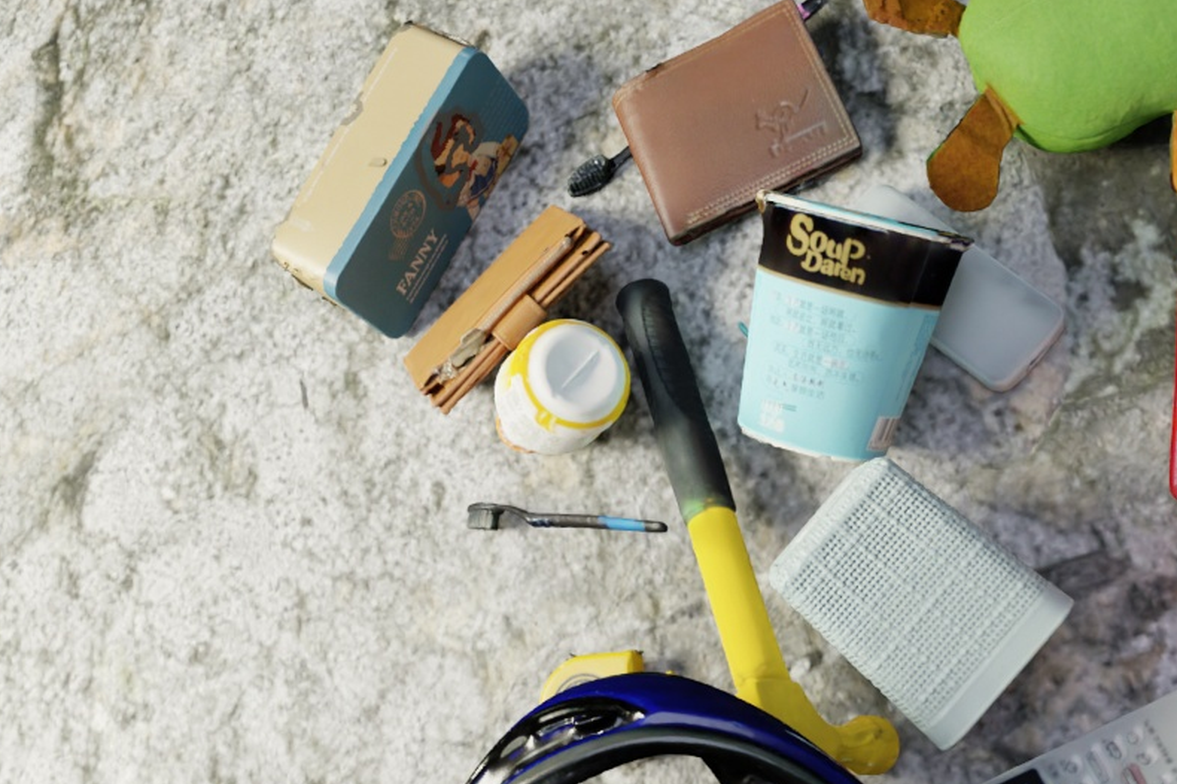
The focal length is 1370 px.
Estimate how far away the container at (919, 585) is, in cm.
64.2
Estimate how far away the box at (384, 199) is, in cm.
81.4
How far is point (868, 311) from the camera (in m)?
0.635
